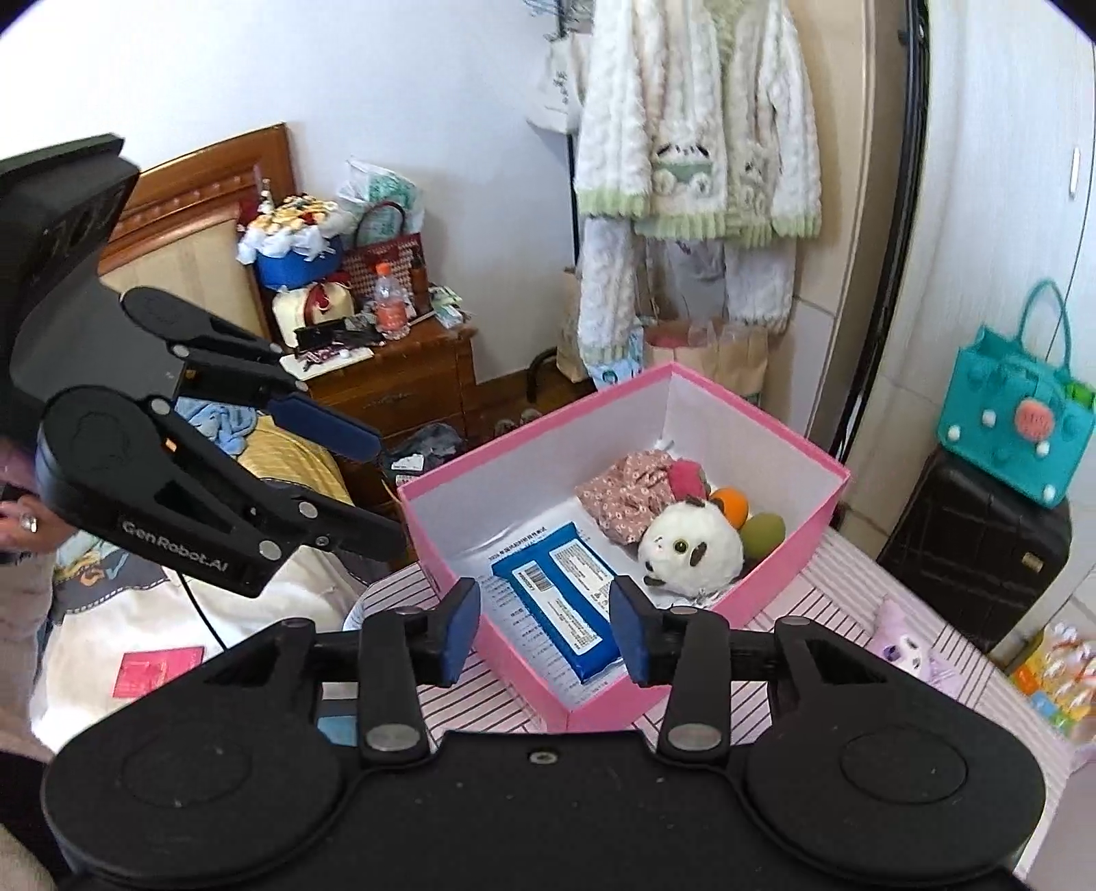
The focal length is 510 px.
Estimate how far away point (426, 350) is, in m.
1.093
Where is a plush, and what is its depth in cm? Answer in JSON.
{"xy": [690, 552], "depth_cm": 36.4}
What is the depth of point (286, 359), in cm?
103.4
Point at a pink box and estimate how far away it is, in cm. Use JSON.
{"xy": [512, 490], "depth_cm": 42.9}
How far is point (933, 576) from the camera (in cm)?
76.9
